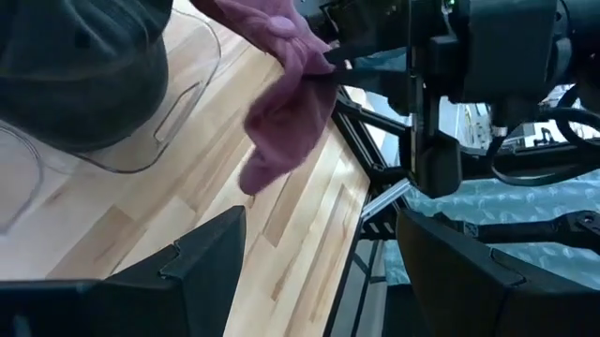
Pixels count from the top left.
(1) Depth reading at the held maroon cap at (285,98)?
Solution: 21.2 centimetres
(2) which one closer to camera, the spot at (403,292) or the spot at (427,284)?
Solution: The spot at (427,284)
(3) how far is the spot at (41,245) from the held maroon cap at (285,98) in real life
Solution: 23.9 centimetres
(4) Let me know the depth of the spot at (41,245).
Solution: 25.2 centimetres
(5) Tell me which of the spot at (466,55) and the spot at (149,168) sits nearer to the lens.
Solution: The spot at (466,55)
